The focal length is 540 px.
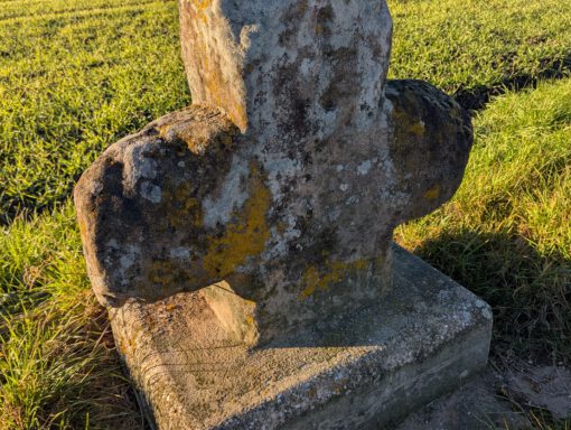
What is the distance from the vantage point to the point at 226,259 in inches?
70.2

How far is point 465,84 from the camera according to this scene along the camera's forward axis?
580 cm

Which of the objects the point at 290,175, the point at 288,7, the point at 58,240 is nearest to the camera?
the point at 288,7

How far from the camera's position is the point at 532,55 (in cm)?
640

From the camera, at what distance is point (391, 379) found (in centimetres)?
210

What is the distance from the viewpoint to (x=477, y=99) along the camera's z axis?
563 centimetres

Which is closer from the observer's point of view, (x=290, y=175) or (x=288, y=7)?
(x=288, y=7)

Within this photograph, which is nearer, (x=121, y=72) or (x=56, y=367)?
(x=56, y=367)

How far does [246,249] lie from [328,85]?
606mm

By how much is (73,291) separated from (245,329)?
1102mm

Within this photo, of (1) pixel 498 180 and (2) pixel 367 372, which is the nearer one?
(2) pixel 367 372

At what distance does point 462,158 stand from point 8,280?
7.94 ft

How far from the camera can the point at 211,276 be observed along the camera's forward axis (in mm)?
1781

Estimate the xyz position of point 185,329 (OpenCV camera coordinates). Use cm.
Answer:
(-41, 47, 224)

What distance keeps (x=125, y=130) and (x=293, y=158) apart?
3609 mm

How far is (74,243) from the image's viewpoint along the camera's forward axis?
309 cm

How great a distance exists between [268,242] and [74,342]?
123 cm

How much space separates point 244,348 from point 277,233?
1.74 ft

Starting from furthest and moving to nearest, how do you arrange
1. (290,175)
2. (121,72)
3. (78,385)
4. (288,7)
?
(121,72) → (78,385) → (290,175) → (288,7)

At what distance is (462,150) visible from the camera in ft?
6.94

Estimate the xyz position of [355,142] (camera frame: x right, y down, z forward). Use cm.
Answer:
(25, -26, 189)

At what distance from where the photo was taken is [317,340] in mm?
2140

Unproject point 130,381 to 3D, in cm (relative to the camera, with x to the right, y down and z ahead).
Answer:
(-65, 70, 232)
